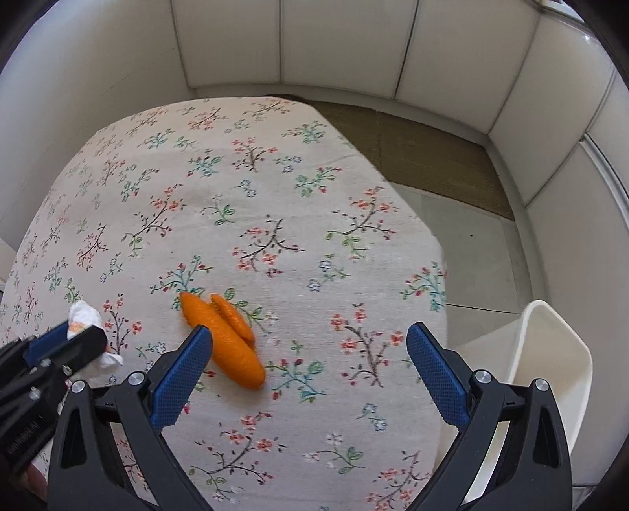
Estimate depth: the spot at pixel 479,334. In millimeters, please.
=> 411 mm
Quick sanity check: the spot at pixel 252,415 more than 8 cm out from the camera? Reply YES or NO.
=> YES
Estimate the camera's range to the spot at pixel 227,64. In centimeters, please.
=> 61.3 cm
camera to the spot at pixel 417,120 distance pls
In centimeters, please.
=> 73.0 cm
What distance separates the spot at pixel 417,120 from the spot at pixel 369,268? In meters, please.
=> 0.838 m
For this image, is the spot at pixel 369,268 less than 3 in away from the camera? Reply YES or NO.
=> NO
